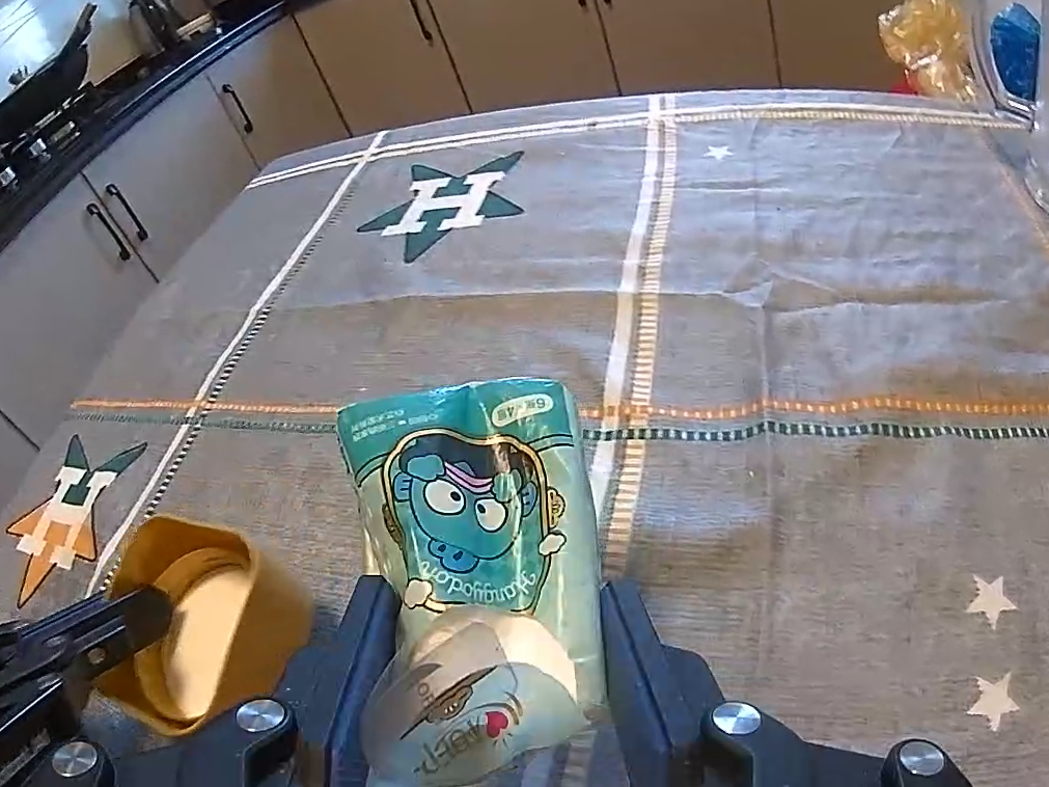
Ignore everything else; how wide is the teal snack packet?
Close to 37 mm.

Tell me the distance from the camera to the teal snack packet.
The camera is 118 mm from the teal snack packet.

